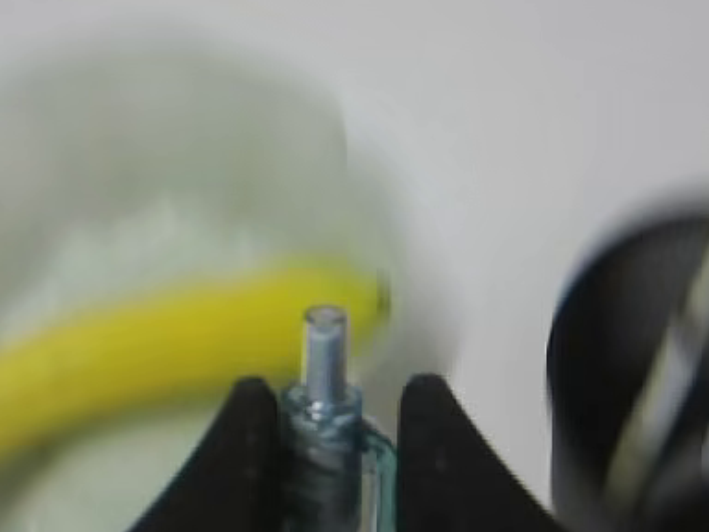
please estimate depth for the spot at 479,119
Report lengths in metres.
Its depth is about 0.314 m.

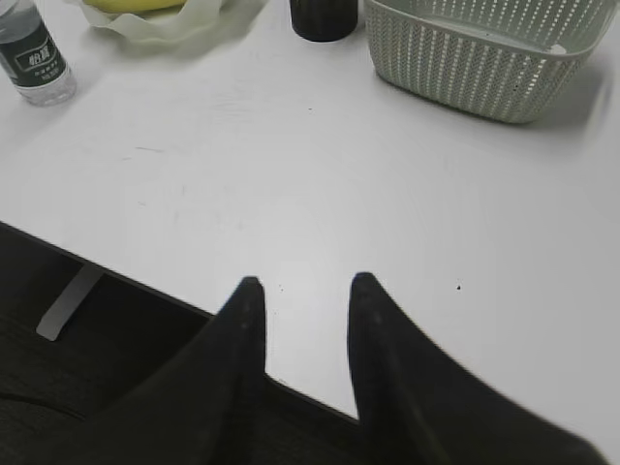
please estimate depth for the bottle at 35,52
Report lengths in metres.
Its depth is about 0.451 m.

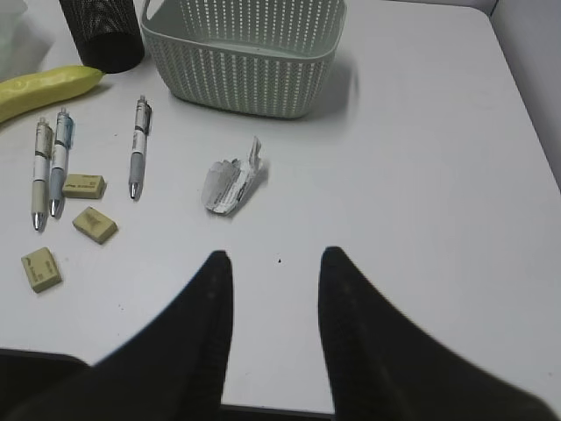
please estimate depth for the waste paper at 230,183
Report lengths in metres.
Its depth is about 0.406 m.

